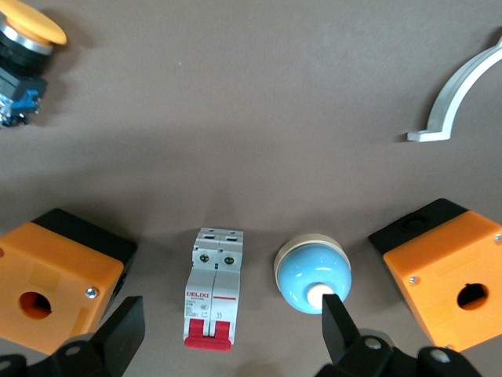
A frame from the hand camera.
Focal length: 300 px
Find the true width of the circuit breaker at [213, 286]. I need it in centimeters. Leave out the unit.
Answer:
4
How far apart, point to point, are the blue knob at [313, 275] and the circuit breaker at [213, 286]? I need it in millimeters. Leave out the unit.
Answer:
76
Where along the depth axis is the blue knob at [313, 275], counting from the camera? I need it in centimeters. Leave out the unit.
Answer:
23
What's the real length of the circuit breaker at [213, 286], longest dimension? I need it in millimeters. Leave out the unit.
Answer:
88
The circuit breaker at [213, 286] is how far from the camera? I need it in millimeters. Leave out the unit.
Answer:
203
